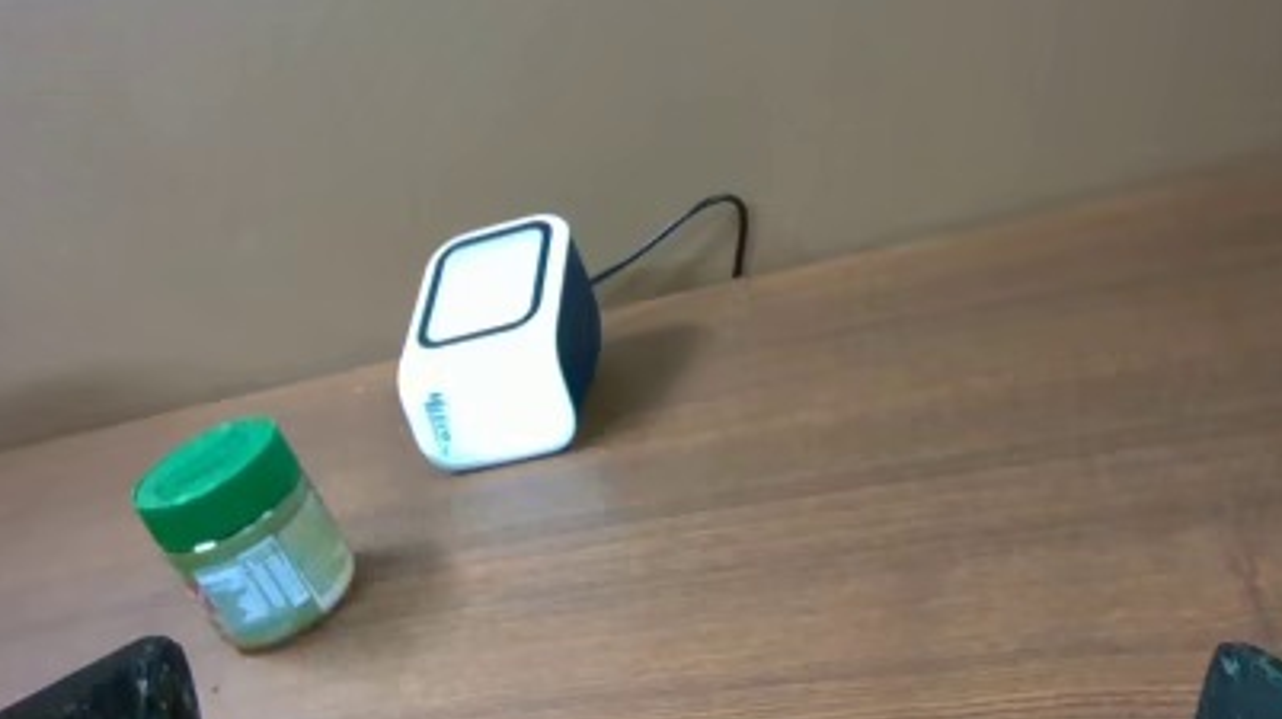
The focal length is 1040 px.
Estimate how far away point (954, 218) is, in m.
0.619
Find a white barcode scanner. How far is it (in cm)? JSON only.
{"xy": [503, 327], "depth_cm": 52.3}
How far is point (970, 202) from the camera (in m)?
0.613
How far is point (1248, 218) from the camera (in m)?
0.514
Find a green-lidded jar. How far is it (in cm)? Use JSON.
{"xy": [234, 516], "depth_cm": 42.8}
